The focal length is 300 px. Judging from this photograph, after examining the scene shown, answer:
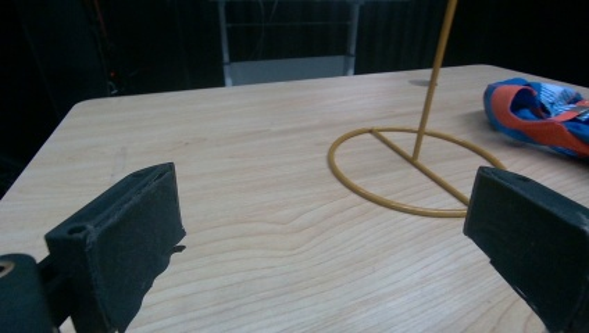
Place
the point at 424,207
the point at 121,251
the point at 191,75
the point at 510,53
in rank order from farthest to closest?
1. the point at 191,75
2. the point at 510,53
3. the point at 424,207
4. the point at 121,251

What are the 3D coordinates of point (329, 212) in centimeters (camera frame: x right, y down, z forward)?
(2.7, 3.4, 22.1)

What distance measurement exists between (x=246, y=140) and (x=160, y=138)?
0.097 metres

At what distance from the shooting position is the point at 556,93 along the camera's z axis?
14.54 inches

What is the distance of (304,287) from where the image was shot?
16.5 centimetres

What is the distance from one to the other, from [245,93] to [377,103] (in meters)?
0.203

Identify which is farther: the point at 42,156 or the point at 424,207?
the point at 42,156

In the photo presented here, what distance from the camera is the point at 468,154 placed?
30.0 cm

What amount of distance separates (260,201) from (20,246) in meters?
0.157

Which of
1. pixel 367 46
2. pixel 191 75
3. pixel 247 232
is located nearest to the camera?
pixel 247 232

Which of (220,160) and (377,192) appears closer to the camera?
(377,192)

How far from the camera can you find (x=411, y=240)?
197 millimetres

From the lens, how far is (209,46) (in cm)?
158.7

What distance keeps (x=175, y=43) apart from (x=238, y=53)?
35.9 cm

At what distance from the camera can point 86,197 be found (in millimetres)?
236

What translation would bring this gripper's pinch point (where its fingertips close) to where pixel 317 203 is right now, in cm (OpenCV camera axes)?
(0.8, 2.2, 12.0)

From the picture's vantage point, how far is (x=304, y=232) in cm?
20.4

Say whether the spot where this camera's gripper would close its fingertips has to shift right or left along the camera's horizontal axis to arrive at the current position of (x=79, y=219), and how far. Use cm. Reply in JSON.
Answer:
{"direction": "left", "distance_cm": 5.3}

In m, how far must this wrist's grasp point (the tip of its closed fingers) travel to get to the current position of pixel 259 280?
0.087

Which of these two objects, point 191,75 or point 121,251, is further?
point 191,75

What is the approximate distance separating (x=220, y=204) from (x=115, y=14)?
1.875 meters

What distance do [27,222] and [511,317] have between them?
0.307 meters

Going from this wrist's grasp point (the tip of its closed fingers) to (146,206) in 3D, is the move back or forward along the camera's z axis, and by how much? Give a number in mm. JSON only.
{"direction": "back", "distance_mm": 38}

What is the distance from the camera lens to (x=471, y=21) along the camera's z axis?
1338 mm

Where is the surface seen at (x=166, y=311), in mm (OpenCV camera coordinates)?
(-65, 74, 153)

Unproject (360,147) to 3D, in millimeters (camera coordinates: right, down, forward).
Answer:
(70, -19, 313)

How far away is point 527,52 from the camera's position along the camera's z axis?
1291mm
